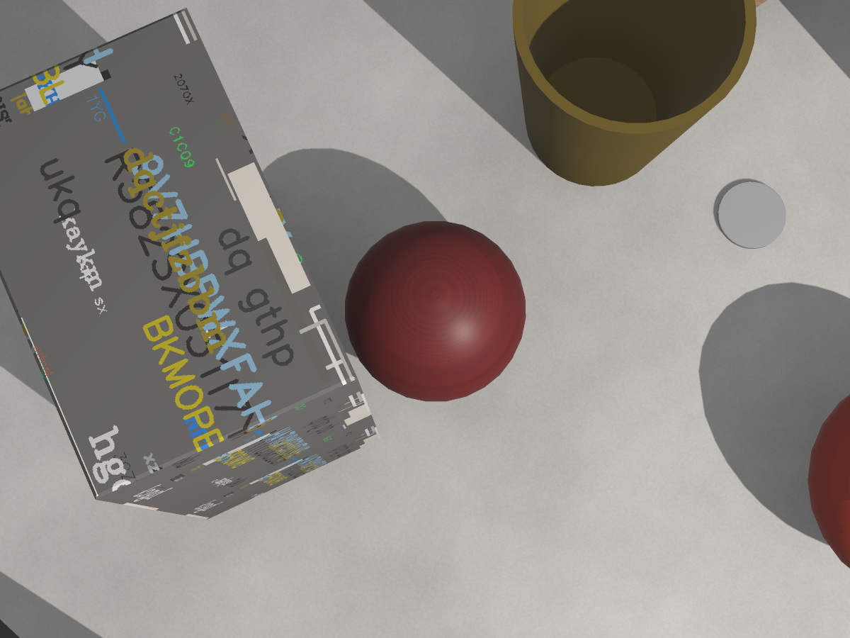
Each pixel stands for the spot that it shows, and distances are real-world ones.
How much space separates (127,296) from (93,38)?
0.212m

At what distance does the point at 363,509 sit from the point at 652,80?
17.2 cm

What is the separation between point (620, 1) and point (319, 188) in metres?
0.118

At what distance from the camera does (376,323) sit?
1.457ft

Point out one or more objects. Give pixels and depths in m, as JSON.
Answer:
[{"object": "cup", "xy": [623, 77], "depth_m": 0.503}, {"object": "box", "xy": [166, 282], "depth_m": 0.326}]

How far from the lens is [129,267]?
1.071 ft

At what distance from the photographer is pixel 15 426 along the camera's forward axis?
48.9 centimetres

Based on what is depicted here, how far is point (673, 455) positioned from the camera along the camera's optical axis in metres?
0.487

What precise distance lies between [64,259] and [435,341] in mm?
141

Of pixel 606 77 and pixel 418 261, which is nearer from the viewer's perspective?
pixel 418 261

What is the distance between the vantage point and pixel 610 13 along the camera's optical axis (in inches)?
18.63

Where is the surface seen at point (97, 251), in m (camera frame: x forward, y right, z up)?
(0.327, -0.072, 0.015)

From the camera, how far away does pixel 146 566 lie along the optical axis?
482mm

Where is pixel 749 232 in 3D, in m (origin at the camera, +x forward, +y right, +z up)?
(0.497, 0.108, 0.029)

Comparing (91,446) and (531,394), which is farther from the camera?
(531,394)

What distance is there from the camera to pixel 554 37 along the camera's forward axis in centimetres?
47.6

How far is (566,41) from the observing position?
486mm

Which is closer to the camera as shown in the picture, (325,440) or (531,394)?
(325,440)
